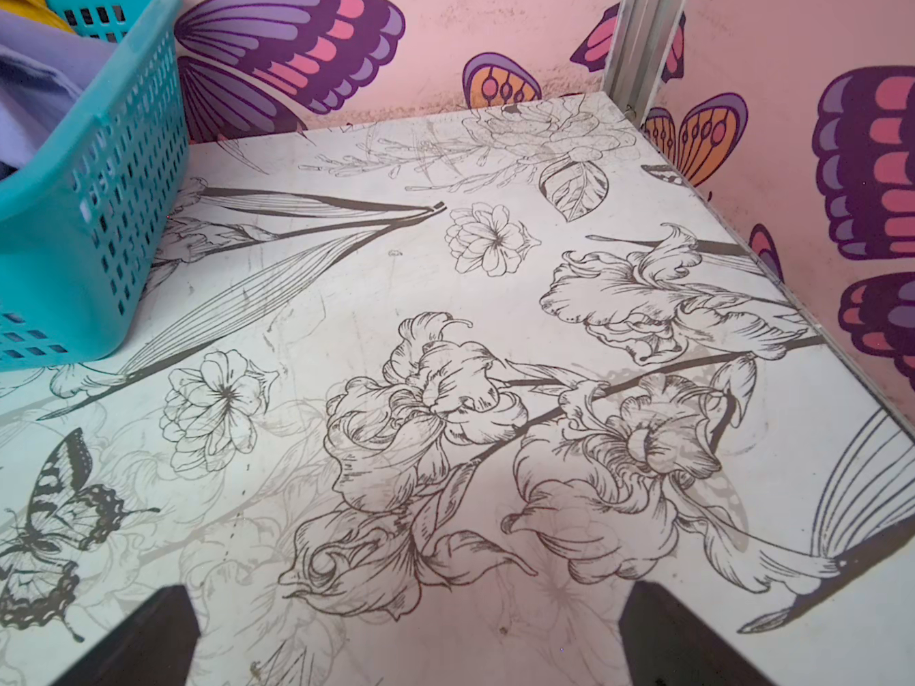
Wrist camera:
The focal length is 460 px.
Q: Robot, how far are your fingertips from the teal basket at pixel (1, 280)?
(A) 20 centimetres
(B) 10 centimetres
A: (A)
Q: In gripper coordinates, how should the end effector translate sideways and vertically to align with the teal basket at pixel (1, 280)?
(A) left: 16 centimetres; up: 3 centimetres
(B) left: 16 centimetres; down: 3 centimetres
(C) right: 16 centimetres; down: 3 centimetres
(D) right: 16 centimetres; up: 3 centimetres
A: (A)
